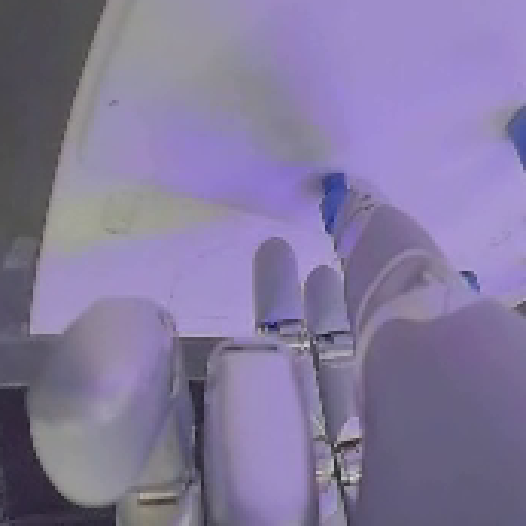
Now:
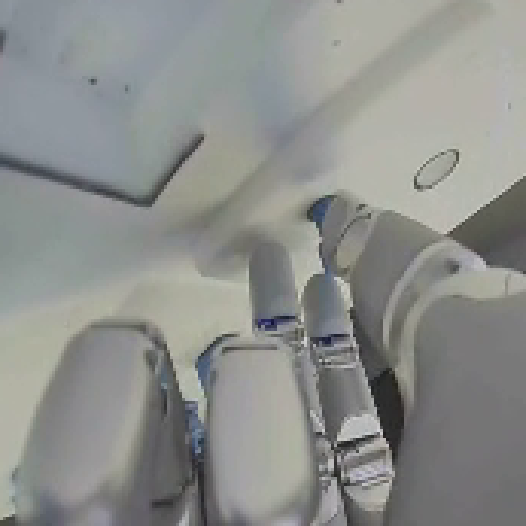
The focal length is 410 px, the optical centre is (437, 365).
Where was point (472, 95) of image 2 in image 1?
out of view
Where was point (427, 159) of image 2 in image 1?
out of view
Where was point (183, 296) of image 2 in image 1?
out of view
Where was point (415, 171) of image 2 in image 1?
out of view
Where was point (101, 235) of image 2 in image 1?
out of view
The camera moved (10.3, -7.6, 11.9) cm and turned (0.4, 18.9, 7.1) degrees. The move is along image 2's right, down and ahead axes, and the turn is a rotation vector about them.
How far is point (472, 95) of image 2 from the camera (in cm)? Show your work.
Match in image 1: out of view, so can't triangulate
Estimated depth ≈ 13.6 cm
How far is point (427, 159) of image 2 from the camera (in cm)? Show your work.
Match in image 1: out of view, so can't triangulate
Estimated depth ≈ 15.4 cm
